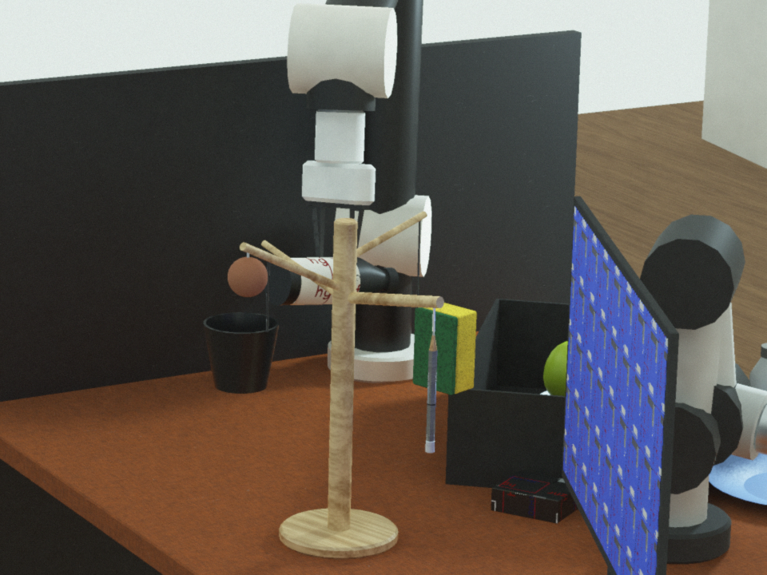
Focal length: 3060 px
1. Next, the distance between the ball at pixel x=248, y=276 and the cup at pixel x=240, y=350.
0.8 ft
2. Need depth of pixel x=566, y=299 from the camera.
14.2 ft
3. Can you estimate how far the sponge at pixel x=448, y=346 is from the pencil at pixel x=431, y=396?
0.5 ft
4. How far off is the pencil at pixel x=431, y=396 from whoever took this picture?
10.9 ft
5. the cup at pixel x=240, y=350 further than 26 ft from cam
nope
